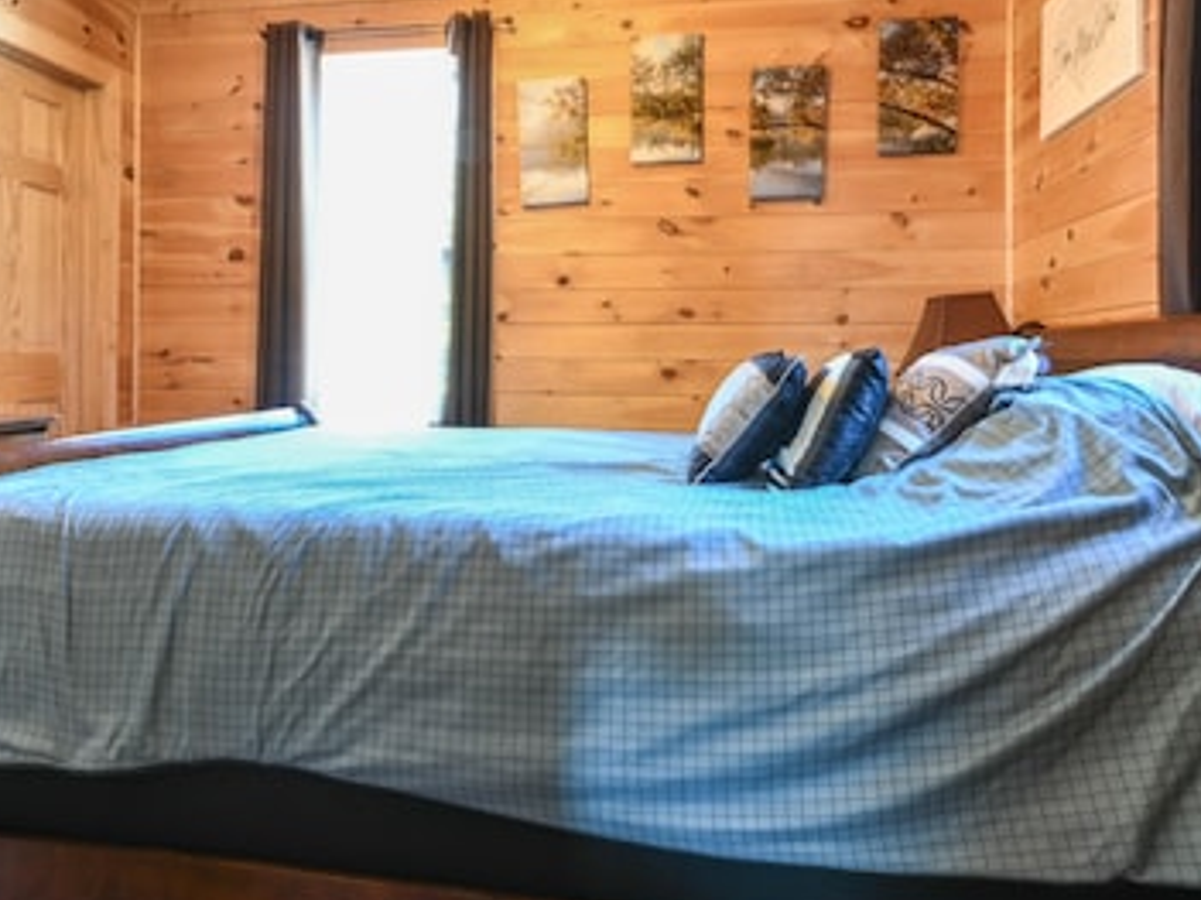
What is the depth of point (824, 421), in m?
1.617
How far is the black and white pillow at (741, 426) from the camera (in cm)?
171.4
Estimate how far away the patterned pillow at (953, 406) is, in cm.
162.7
